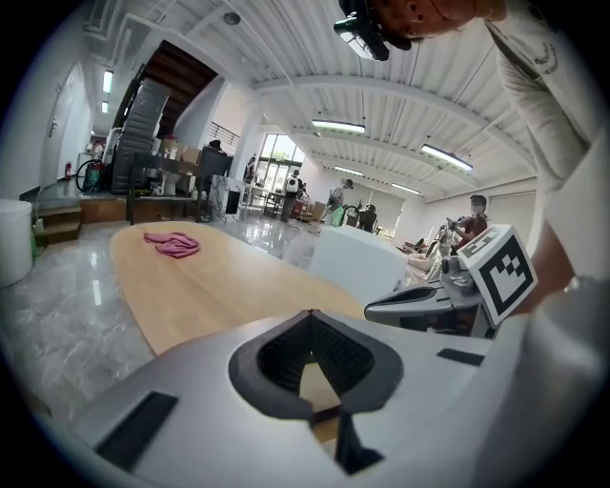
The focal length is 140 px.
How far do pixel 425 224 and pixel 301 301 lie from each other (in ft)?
20.03

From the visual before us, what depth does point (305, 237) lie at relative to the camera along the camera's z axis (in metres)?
3.13

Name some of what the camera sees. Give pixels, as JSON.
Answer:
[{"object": "pink cloth", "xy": [172, 242]}]

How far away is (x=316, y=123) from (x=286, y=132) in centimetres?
132.0

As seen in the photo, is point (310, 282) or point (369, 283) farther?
point (369, 283)

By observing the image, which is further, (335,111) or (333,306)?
(335,111)

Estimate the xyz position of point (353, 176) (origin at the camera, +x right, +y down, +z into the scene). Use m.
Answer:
(1.590, -2.265, 4.689)

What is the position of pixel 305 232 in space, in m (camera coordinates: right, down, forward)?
(-0.063, -0.232, 3.692)

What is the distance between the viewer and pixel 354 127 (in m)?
2.36

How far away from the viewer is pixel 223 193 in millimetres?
2101

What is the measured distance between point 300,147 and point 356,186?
234.9cm

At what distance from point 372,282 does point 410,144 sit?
349.7cm

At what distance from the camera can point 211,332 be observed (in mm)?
200

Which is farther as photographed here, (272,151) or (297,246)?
(272,151)

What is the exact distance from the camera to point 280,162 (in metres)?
4.62

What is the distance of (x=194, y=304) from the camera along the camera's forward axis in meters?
0.24

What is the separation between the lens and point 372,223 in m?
3.30

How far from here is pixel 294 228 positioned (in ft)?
12.30
